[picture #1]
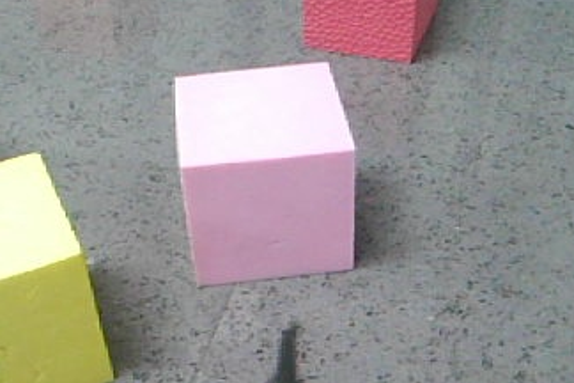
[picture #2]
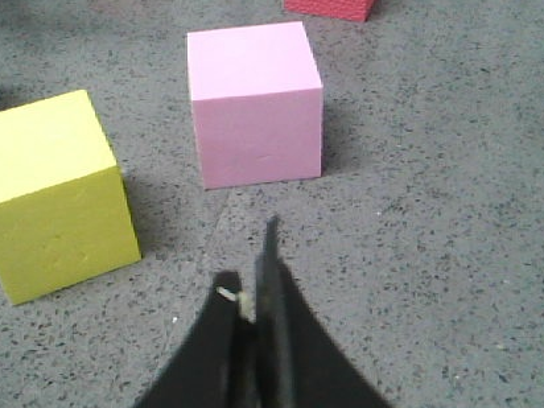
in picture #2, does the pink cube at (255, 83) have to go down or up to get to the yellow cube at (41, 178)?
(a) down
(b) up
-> a
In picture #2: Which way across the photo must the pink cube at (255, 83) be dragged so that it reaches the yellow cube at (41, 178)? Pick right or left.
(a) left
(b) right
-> a
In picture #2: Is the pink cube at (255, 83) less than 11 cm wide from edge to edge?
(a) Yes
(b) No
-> a
